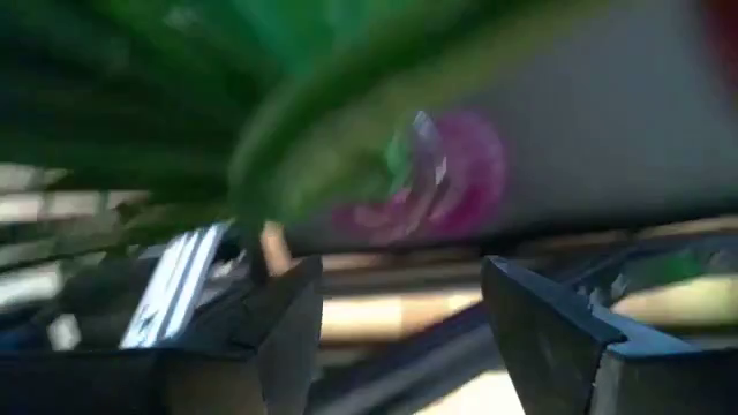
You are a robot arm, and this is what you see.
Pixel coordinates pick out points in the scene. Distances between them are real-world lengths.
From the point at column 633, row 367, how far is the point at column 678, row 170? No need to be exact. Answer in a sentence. The distance from the point at column 633, row 367 to the point at column 678, row 170 is 8 inches.
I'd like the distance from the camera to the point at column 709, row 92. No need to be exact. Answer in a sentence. The point at column 709, row 92 has a depth from the camera of 7 inches.
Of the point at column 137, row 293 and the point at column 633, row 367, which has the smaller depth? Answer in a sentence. Of the point at column 137, row 293 and the point at column 633, row 367, the lower depth value goes to the point at column 633, row 367.
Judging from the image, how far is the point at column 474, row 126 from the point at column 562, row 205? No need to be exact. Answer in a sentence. The point at column 562, row 205 lies at a distance from the point at column 474, row 126 of about 3 inches.
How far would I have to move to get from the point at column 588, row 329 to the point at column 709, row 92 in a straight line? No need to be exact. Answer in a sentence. The point at column 588, row 329 and the point at column 709, row 92 sit about 8 inches from each other.
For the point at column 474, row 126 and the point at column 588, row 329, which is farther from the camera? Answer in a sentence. Seen from the camera, of the point at column 474, row 126 and the point at column 588, row 329 the further one is the point at column 474, row 126.
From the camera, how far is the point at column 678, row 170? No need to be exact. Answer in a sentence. The camera is separated from the point at column 678, row 170 by 8 inches.
